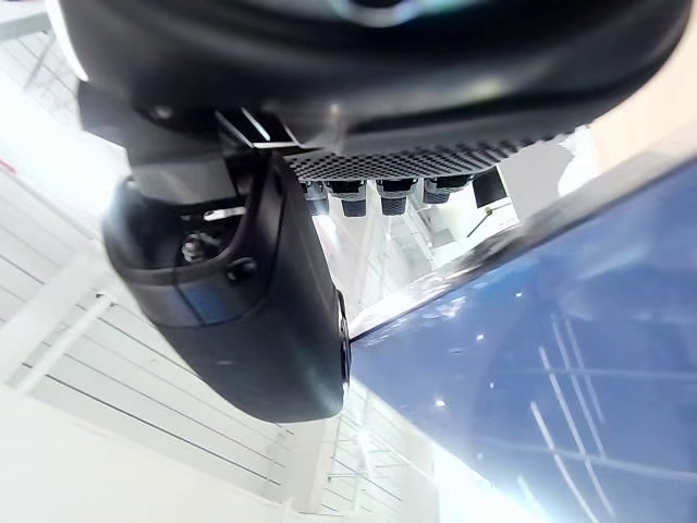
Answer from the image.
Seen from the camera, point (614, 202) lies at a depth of 8 cm.
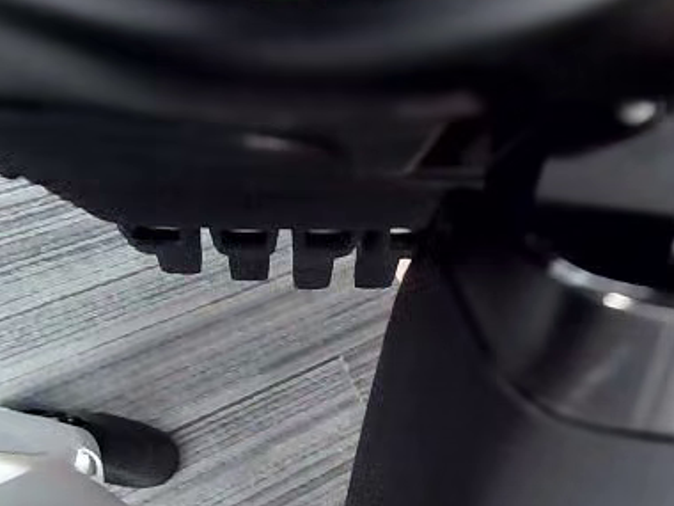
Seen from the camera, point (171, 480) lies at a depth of 52 cm.
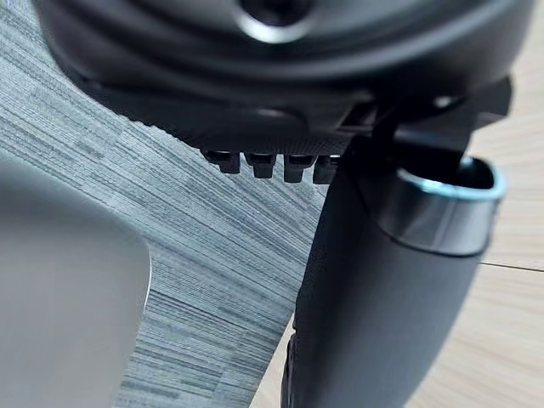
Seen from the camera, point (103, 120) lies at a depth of 49 cm.
